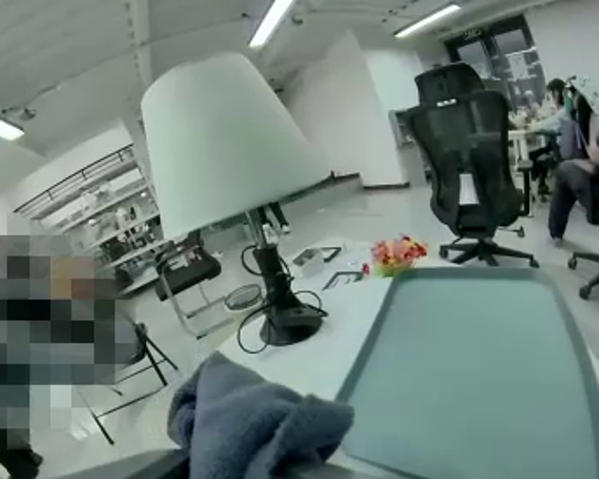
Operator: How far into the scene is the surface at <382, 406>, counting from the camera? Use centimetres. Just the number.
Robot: 22.3
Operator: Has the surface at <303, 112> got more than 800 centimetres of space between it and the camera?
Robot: nope
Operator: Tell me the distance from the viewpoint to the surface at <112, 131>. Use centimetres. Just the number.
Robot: 362.7
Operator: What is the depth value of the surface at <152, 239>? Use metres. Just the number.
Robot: 3.484
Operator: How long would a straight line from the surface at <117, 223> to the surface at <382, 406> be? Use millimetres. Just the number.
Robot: 4104
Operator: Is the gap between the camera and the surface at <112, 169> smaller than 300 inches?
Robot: yep
